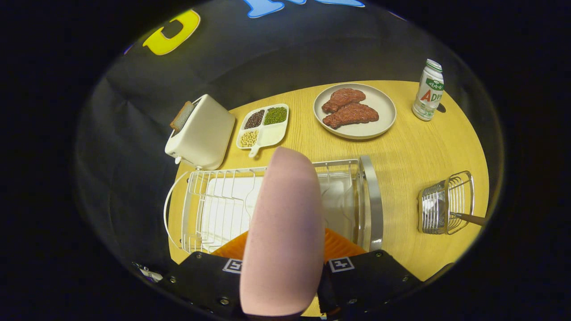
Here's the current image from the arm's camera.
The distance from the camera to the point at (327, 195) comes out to 24.1 cm.
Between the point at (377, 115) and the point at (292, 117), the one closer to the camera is the point at (377, 115).
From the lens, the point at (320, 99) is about 34.7 cm away.
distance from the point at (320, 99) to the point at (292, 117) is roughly 9.6 cm
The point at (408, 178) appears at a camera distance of 19.4 cm.
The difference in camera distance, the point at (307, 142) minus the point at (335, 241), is 23.2 cm.
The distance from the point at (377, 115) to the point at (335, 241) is 30.2 cm.
